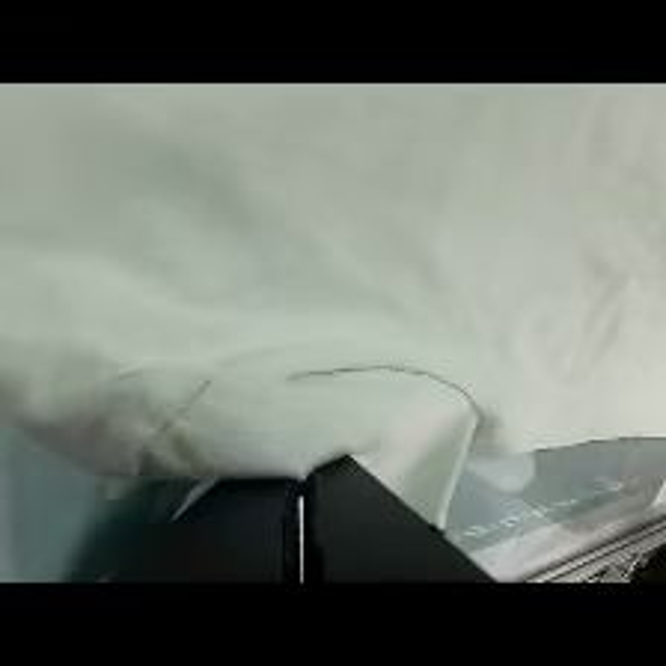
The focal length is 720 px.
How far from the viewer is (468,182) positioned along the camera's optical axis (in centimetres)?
23.6

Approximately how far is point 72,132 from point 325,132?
0.224 ft

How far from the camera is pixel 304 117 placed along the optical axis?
7.24 inches

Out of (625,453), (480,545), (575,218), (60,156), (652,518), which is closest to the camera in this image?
(60,156)

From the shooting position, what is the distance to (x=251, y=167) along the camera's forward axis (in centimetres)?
18.2

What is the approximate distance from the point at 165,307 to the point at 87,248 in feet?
0.09

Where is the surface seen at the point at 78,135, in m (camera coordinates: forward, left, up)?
(0.151, 0.049, 0.044)

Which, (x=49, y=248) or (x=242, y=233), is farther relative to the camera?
(x=242, y=233)

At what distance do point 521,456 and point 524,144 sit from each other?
0.626 feet

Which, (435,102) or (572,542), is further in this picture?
(572,542)

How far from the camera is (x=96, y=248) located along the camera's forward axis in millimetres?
167

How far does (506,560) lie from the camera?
1.476 ft

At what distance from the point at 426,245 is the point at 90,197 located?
12.0 cm

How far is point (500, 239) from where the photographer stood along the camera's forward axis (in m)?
0.27

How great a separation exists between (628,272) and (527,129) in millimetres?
134

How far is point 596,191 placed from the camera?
11.31 inches

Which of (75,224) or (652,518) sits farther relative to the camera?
(652,518)

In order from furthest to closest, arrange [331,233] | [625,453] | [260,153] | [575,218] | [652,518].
[652,518] > [625,453] > [575,218] > [331,233] > [260,153]

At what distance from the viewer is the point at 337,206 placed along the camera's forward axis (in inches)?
8.15

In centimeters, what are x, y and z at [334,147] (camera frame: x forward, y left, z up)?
(19.5, -0.7, 5.4)

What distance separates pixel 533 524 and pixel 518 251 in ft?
0.76

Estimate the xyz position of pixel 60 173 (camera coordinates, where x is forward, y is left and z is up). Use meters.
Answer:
(0.153, 0.054, 0.037)

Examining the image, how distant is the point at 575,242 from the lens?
29.8cm
